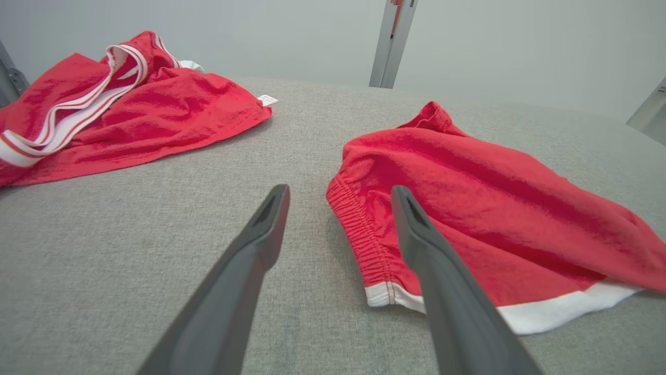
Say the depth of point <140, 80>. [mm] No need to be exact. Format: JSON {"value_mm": 268}
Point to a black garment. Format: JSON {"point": null}
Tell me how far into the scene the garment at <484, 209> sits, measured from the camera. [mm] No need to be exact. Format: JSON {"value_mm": 176}
